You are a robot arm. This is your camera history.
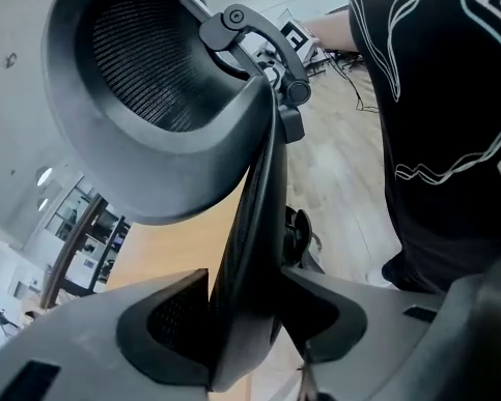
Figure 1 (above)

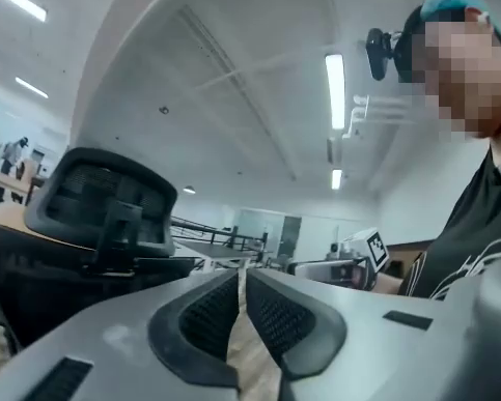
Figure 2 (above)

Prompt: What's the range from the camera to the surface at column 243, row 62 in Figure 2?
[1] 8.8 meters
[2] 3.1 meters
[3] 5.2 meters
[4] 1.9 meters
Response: 4

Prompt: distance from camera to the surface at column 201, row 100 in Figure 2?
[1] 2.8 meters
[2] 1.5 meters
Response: 1

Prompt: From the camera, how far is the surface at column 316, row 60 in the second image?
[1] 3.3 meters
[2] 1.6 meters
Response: 2

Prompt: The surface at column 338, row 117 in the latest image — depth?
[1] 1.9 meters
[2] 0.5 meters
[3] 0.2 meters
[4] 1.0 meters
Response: 1

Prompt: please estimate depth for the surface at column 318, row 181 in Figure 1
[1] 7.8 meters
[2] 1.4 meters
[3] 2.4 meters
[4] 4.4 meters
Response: 2

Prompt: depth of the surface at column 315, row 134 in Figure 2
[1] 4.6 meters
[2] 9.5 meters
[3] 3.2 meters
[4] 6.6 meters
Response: 3

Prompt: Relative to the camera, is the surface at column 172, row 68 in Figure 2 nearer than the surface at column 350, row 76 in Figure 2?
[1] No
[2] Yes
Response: 1

